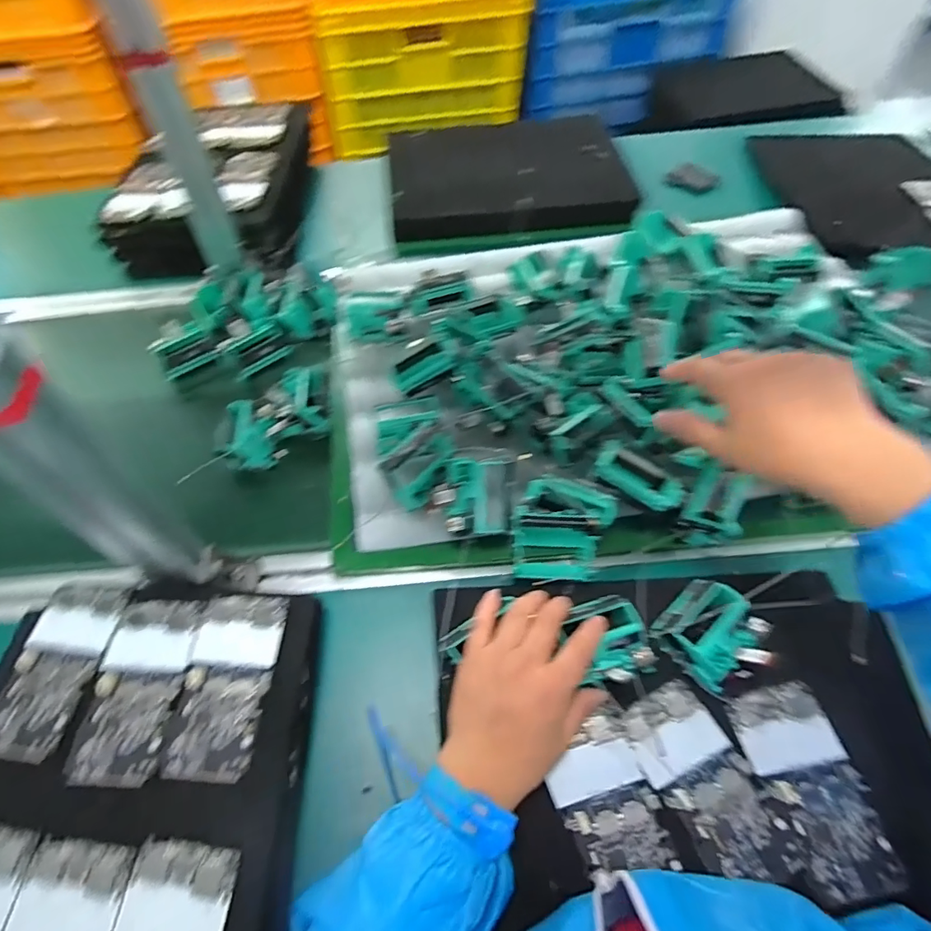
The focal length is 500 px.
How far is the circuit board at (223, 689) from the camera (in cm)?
37.8
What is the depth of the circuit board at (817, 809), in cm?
35.5
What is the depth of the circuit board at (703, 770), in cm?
35.8
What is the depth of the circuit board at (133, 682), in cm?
37.9
